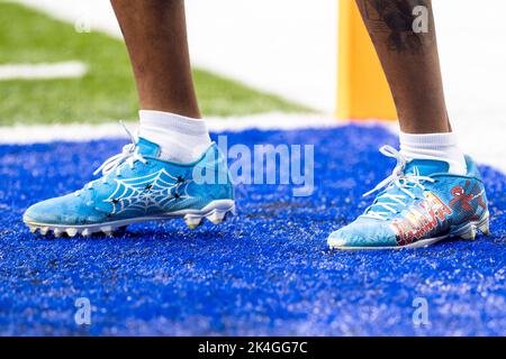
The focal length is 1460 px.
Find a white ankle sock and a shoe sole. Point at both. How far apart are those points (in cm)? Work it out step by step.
White ankle sock: pixel (174, 135), depth: about 210.7 cm
Shoe sole: pixel (110, 227), depth: about 210.7 cm
Gap across the image: about 16.2 cm
Depth gap = 210.7 - 210.7 = 0.0 cm
Distance = sqrt(gap across the image^2 + depth gap^2) = sqrt(16.2^2 + 0.0^2) = 16.2 cm
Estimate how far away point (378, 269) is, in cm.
187.6
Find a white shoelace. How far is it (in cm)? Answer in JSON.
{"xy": [398, 183], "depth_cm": 204.0}
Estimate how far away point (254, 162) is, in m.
2.770
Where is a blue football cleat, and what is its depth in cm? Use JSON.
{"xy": [139, 193], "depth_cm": 209.4}
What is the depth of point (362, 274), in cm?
185.6
